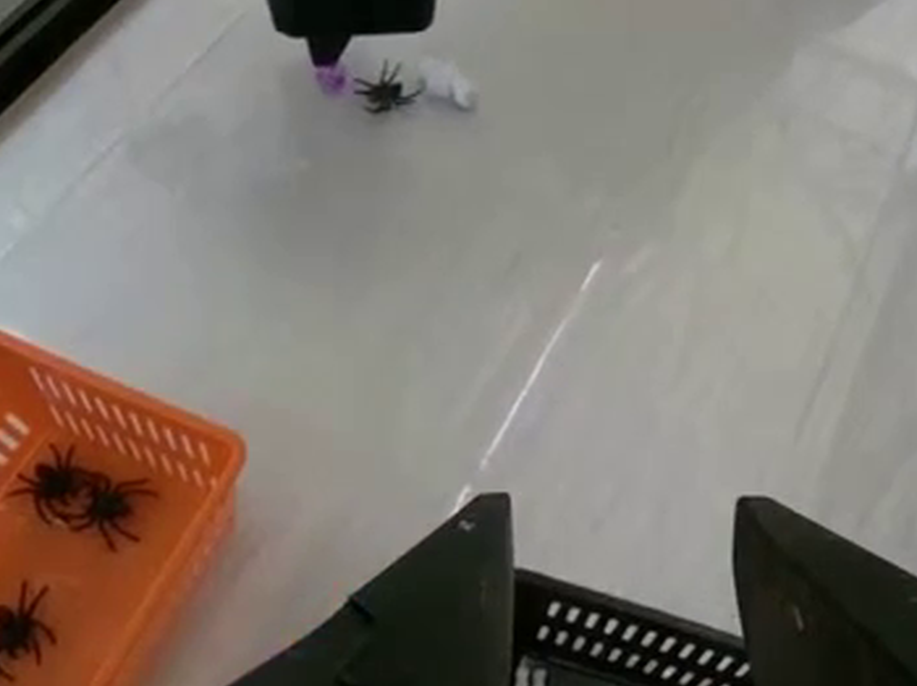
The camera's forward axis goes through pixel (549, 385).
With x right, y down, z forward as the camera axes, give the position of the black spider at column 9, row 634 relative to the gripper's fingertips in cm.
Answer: (-20.6, 7.1, 19.4)
